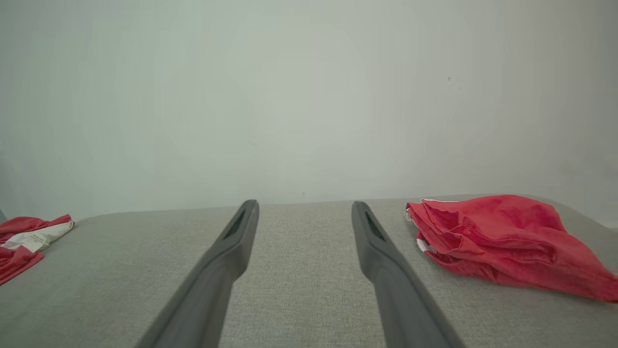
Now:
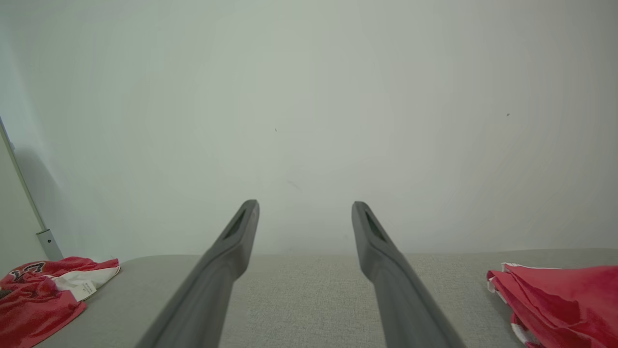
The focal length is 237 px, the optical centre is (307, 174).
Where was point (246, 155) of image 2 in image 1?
[204, 115]
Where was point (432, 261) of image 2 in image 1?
[369, 203]
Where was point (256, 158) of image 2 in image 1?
[214, 119]
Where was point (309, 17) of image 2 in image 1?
out of view
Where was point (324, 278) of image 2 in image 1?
[274, 219]
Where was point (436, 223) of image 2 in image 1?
[383, 180]
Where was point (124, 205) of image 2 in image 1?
[75, 170]
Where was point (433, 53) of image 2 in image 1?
[384, 17]
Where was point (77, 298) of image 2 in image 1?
[31, 250]
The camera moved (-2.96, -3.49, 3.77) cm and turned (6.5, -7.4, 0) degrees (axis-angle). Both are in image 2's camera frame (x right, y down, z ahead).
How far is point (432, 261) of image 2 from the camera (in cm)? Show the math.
In image 1: (369, 203)
Lens distortion: small
Without the rotation = (369, 203) rotated by (-6.5, 7.4, 0) degrees = (405, 233)
Disparity in y = 233 − 261 = -28 px
Pixels from centre = 233 − 174 = 59 px
Depth = (focal length × move down − pixels from centre × move ahead) ÷ disparity = (237 × (-3.49) − 59 × 3.77) ÷ (-28) = (-827.13 − 222.43) ÷ (-28) = -1049.56 ÷ (-28) = 37.5 cm
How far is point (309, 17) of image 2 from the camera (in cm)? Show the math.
In image 1: out of view, so can't triangulate
Estimated depth ≈ 56.1 cm
